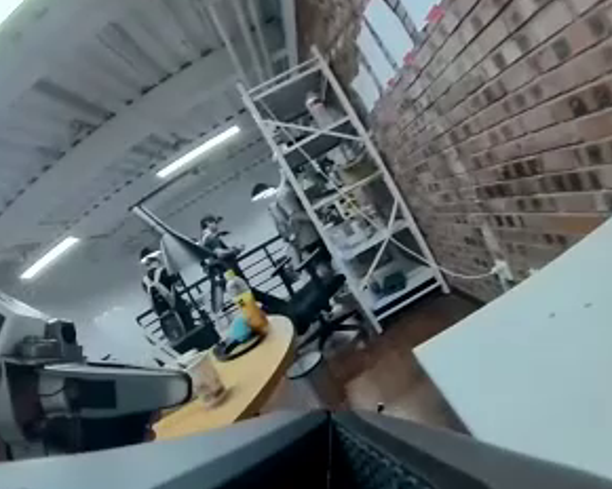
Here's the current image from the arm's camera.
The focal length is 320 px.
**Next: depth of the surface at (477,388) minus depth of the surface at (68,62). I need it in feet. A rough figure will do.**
Roughly -6 feet.

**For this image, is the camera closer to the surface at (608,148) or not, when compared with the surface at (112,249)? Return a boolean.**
True

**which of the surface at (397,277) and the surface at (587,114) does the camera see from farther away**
The surface at (397,277) is more distant.

